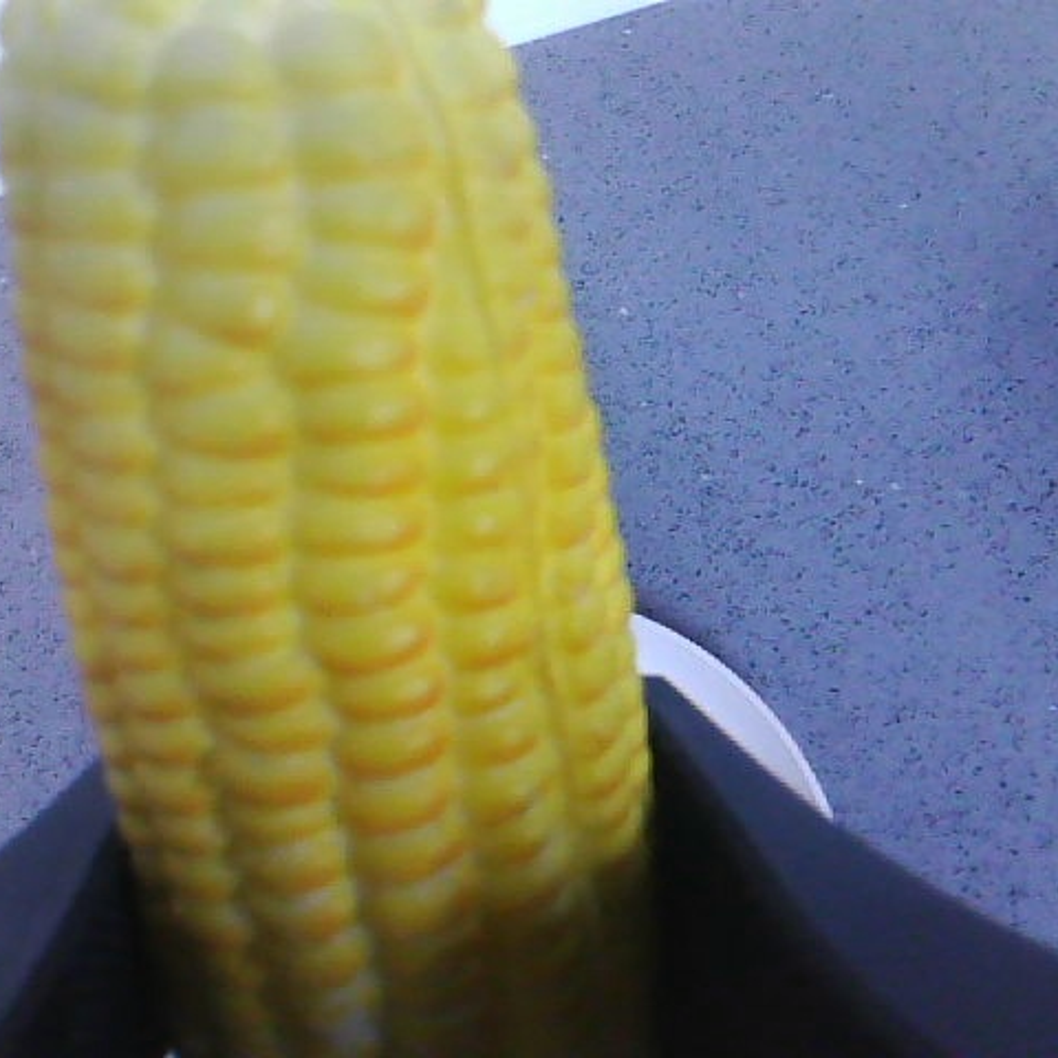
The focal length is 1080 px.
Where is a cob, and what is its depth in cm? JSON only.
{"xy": [336, 534], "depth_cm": 7.6}
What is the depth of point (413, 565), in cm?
7.8
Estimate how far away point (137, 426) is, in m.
0.075
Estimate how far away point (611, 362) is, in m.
0.450
